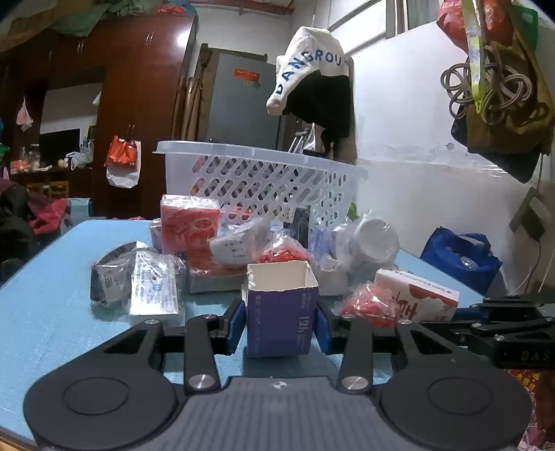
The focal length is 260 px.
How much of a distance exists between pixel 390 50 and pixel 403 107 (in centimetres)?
37.4

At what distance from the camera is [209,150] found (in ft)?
0.860

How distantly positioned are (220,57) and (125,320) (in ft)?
9.735

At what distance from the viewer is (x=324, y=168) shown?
309mm

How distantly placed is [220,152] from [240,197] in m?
0.061

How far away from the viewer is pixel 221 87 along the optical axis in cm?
232.1

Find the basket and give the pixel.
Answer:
(263, 180)

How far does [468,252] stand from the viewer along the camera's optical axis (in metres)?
0.637

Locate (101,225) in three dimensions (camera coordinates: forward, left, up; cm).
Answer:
(34.7, 28.3, 3.3)

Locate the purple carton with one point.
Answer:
(281,309)

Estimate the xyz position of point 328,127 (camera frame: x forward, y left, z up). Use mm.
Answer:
(1278, -278, 644)

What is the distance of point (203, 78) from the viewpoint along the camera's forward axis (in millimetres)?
2391

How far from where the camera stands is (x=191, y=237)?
0.223 meters

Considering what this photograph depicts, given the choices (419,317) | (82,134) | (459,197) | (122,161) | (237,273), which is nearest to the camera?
(419,317)

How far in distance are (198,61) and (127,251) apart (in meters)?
3.103

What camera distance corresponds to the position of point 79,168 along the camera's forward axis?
1.908 meters

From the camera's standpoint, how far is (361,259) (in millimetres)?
213

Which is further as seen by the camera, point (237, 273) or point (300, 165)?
point (300, 165)

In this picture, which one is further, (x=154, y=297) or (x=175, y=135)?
(x=175, y=135)
